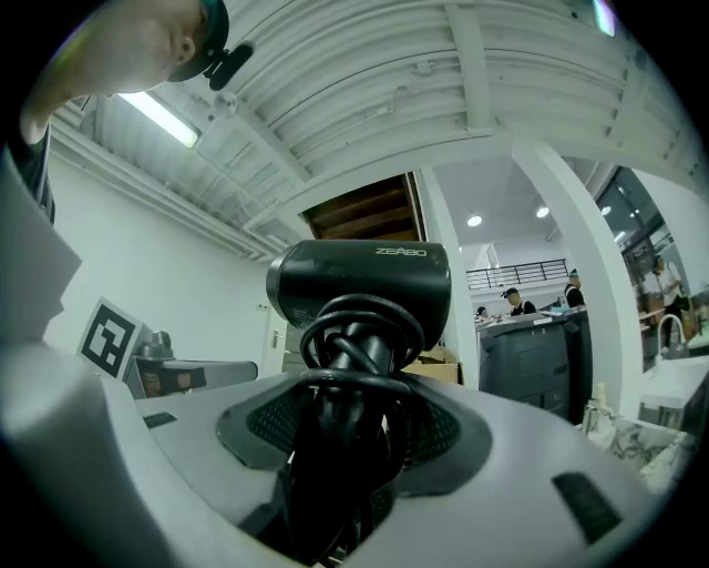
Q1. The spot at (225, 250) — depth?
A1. 204.4 cm

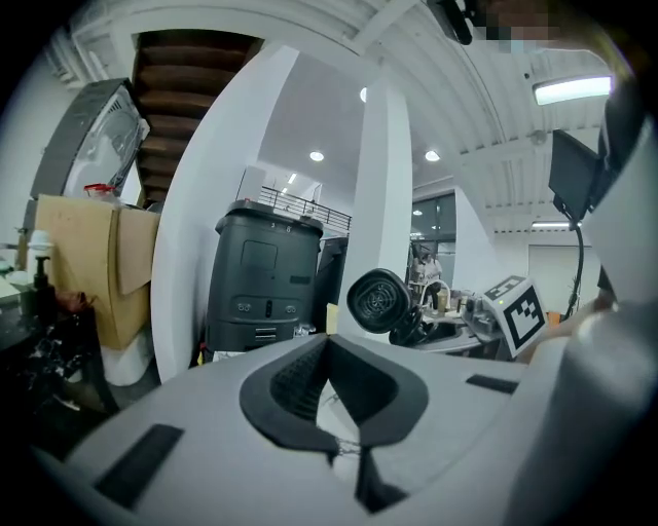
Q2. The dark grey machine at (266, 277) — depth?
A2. 70.0 cm

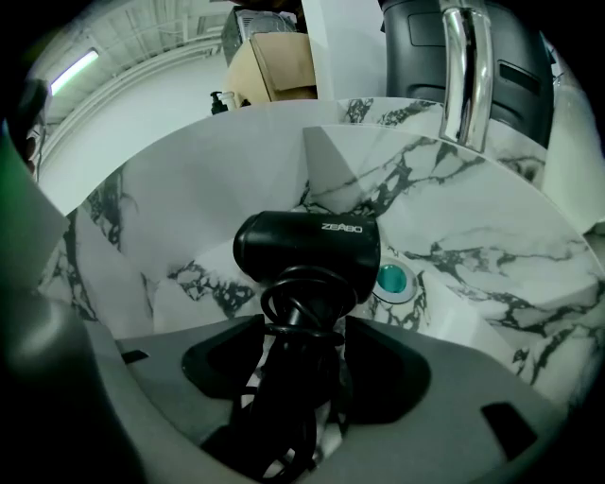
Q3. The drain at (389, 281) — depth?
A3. 14.0 cm

